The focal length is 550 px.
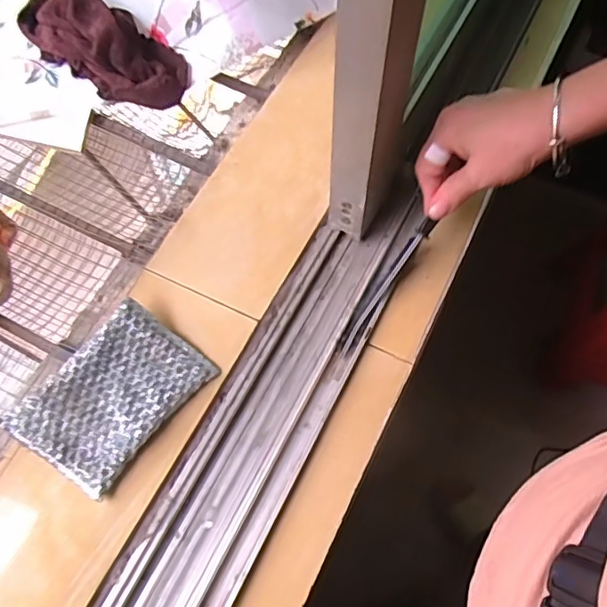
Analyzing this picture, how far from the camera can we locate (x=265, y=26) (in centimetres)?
55.5

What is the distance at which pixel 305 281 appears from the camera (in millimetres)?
478

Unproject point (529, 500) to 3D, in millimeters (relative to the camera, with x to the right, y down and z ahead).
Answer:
(145, 127, 343)

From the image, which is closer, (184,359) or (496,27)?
(184,359)

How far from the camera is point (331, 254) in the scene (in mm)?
489

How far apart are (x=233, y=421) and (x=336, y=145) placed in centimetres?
22.4

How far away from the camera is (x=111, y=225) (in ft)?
1.72

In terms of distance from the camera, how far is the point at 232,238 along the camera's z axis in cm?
48.5

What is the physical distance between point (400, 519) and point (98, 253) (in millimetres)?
866

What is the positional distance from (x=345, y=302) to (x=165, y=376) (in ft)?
0.52

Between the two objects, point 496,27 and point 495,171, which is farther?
point 496,27

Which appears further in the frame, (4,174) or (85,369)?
(4,174)

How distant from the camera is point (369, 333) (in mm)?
438

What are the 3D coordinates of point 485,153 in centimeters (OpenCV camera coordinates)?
(12.4, -10.2, 37.0)

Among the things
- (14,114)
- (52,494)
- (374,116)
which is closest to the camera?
(374,116)

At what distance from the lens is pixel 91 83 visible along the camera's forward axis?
1.865ft

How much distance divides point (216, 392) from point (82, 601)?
168mm

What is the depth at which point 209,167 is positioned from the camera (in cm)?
54.7

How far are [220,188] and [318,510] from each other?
30.0cm

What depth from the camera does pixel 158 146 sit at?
1.831 feet

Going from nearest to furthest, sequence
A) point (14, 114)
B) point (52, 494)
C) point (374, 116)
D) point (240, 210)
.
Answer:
point (374, 116) < point (52, 494) < point (240, 210) < point (14, 114)

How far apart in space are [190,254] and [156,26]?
0.26 metres

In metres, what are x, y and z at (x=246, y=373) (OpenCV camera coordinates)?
(-0.045, 0.056, 0.441)
